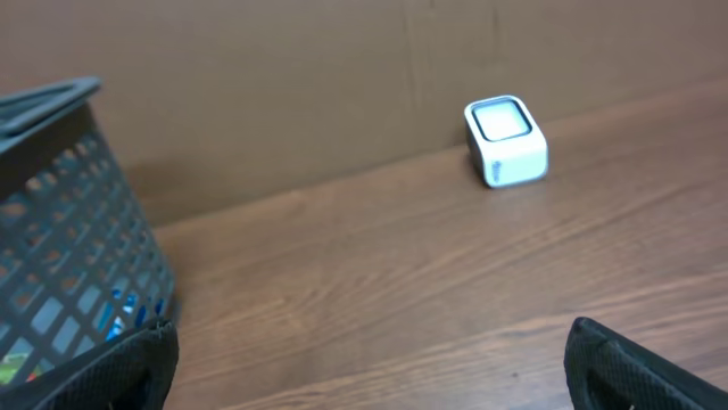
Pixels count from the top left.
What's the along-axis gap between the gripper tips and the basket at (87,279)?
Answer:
17.4 cm
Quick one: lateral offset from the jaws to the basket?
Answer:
23.0 cm left
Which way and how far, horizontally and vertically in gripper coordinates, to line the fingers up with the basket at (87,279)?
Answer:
23.0 cm left and 11.5 cm down
